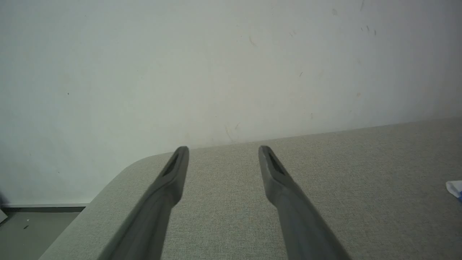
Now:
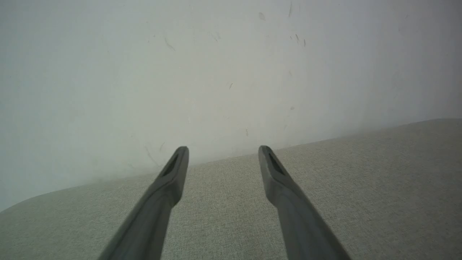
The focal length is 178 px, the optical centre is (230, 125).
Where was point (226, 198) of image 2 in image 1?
[303, 159]
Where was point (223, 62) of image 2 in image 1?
[296, 54]
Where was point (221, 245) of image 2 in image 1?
[305, 183]
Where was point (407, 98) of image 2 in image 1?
out of view
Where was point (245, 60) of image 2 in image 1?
[316, 51]
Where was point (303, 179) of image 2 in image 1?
[369, 150]
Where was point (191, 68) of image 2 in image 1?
[268, 60]
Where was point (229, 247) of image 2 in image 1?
[312, 185]
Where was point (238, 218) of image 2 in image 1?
[316, 170]
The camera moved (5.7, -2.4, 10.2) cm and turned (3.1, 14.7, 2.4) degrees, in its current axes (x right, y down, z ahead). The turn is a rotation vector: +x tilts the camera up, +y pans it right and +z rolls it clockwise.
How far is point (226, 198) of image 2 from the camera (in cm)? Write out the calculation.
Same point in image 1: (303, 159)
Lens distortion: small
With the camera's turn undone = (303, 159) rotated by (-3.1, -14.7, -2.4) degrees = (256, 164)
Disparity in y = 164 - 198 = -34 px
Pixels from centre = 164 - 125 = 39 px
Depth = (focal length * move down - pixels from centre * move ahead) / disparity = (178 * (-2.4) - 39 * 10.2) / (-34) = (-427.2 - 397.8) / (-34) = -825 / (-34) = 24.3 cm
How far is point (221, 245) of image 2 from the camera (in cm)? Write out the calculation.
Same point in image 1: (305, 183)
Lens distortion: small
With the camera's turn undone = (305, 183) rotated by (-3.1, -14.7, -2.4) degrees = (259, 187)
Disparity in y = 187 - 245 = -58 px
Pixels from centre = 187 - 125 = 62 px
Depth = (focal length * move down - pixels from centre * move ahead) / disparity = (178 * (-2.4) - 62 * 10.2) / (-58) = (-427.2 - 632.4) / (-58) = -1059.6 / (-58) = 18.3 cm
